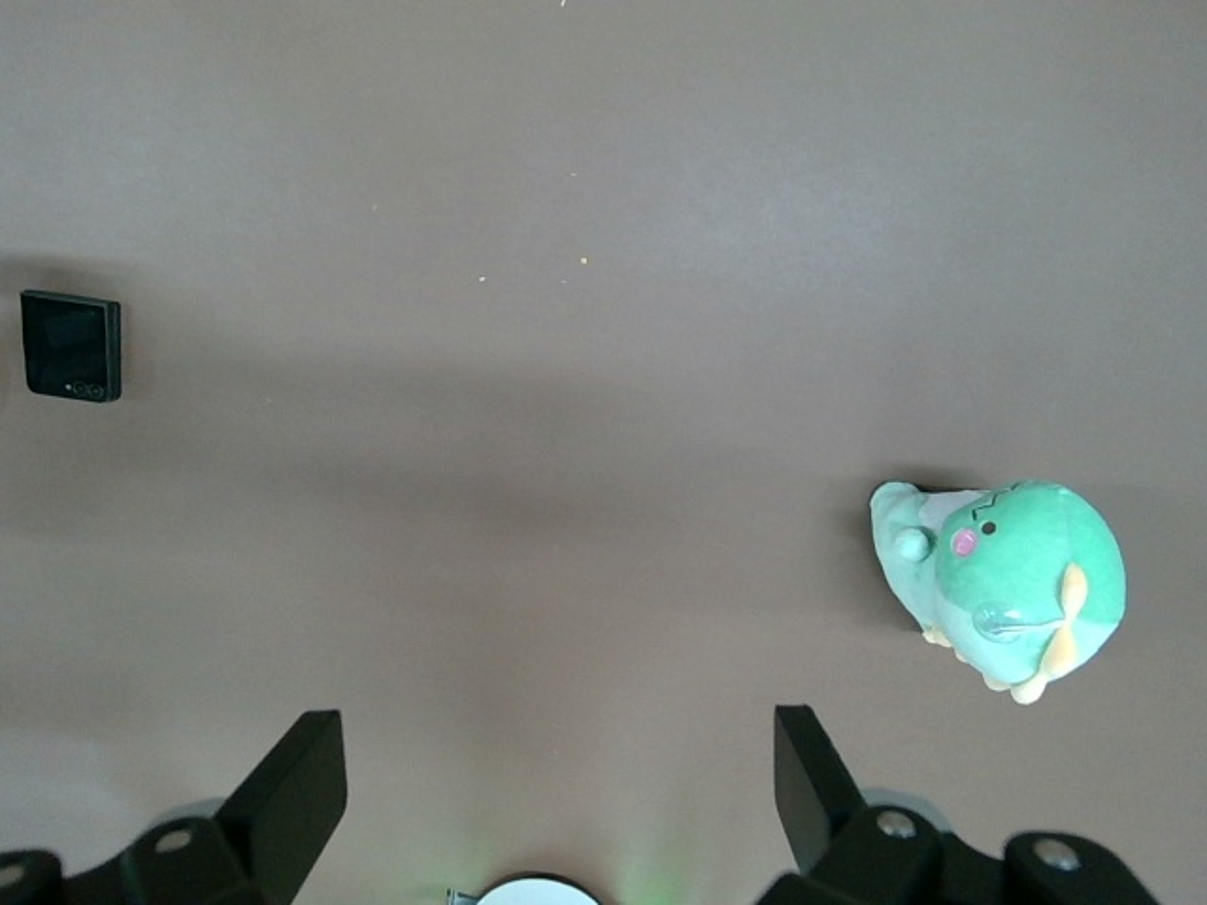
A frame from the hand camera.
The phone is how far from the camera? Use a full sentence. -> The phone has a depth from the camera of 584 mm.
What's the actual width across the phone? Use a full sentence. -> Edge to edge, the phone spans 77 mm.
